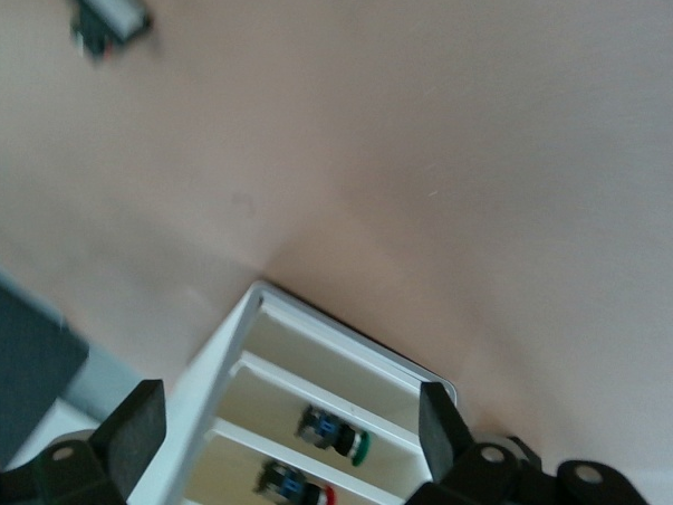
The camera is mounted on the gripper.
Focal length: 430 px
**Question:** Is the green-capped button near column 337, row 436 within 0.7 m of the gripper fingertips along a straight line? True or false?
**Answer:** True

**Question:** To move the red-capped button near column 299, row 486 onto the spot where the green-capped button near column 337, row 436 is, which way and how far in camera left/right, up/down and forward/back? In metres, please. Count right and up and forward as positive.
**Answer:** (+0.040, +0.029, +0.048)

